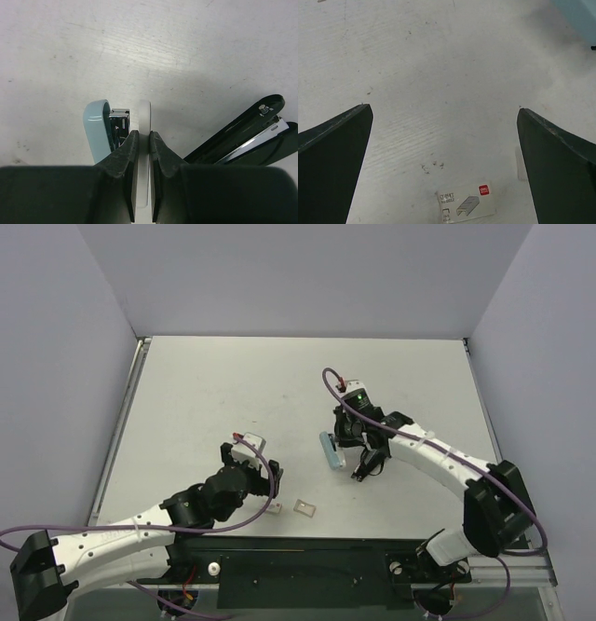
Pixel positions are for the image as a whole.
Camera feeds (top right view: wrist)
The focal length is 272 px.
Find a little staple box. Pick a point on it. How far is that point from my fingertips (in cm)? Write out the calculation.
Where the fingertips would meet: pixel (443, 113), depth ≈ 14.9 cm
Little staple box: pixel (467, 207), depth ≈ 24.5 cm
Forward = object depth - fingertip depth = 24.5 - 14.9 = 9.6 cm
Right of the fingertips ≈ 1.8 cm
Down from the fingertips ≈ 9.6 cm
Distance = sqrt(forward^2 + right^2 + down^2) = sqrt(9.6^2 + 1.8^2 + 9.6^2) = 13.7 cm
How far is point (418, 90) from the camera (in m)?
0.30
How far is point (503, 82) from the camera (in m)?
0.31
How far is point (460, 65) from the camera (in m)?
0.31
